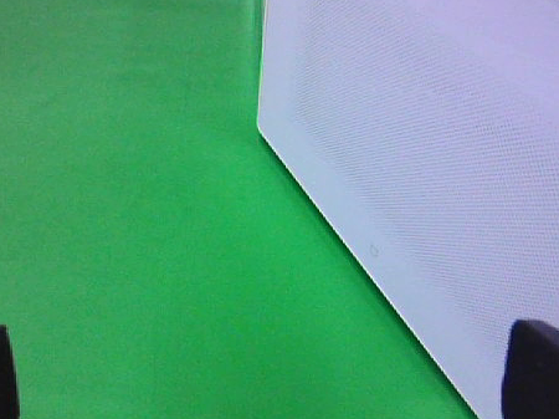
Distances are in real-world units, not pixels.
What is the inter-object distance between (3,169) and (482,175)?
0.370 m

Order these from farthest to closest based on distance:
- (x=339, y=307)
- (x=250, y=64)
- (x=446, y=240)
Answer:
1. (x=250, y=64)
2. (x=339, y=307)
3. (x=446, y=240)

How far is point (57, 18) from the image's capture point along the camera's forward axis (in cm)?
61.0

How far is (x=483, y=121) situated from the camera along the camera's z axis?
0.888 ft

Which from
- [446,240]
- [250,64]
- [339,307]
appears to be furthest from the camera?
[250,64]

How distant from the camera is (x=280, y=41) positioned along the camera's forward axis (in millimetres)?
404

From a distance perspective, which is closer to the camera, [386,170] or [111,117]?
[386,170]

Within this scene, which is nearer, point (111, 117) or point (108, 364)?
point (108, 364)

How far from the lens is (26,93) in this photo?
0.539m

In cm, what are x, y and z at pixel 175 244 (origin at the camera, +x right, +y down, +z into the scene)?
(-7.6, 2.6, 44.9)

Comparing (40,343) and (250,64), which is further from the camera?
(250,64)

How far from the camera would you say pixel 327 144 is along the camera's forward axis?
1.310 ft

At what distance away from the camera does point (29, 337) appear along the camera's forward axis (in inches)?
15.65

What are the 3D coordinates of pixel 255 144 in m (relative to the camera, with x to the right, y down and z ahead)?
(-0.020, -0.054, 0.515)

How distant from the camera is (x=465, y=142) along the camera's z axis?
28.6 centimetres

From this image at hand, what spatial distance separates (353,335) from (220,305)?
0.092 meters

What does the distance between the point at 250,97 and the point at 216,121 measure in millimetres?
42

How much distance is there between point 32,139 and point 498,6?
15.42 inches

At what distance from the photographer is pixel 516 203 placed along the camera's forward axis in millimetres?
273

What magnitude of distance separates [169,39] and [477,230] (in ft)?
1.314

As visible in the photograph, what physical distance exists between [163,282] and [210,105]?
0.186m

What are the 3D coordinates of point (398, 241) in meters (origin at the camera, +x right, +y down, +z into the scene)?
(0.071, 0.019, 0.370)

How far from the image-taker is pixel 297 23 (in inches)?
14.84
